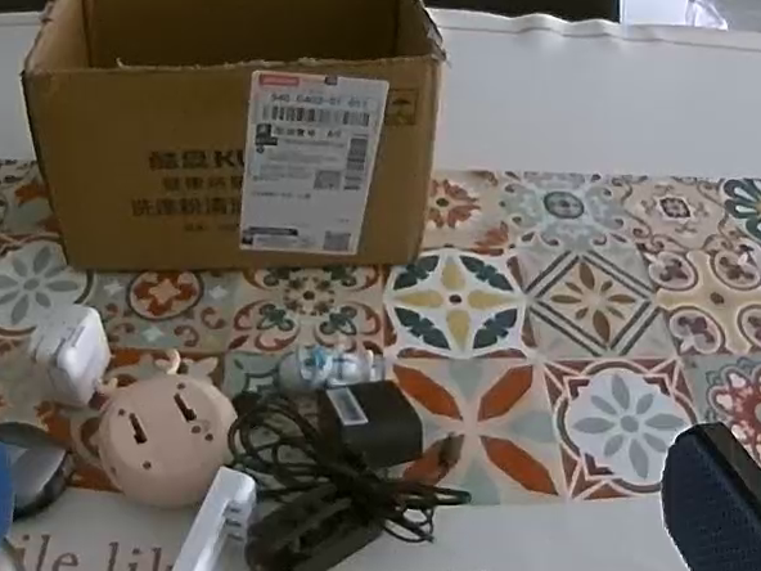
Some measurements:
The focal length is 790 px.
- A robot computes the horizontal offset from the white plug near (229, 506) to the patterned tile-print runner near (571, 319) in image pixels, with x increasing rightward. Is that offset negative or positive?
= positive
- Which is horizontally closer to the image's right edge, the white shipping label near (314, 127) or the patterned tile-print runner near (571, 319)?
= the patterned tile-print runner
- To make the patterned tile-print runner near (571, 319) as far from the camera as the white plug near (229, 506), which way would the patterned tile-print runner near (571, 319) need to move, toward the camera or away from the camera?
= toward the camera
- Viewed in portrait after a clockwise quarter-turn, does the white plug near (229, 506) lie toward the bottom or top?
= top
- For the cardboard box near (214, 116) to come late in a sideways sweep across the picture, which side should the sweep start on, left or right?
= right
